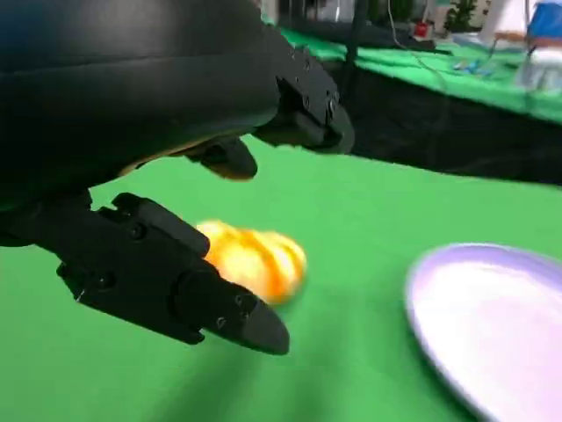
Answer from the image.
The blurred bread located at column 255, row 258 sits 24.4 cm from the camera.
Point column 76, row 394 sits 19.8 cm from the camera.
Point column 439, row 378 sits 23.2 cm from the camera.
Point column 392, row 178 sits 48.4 cm from the camera.
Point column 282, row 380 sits 21.9 cm from the camera.
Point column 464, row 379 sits 22.6 cm from the camera.
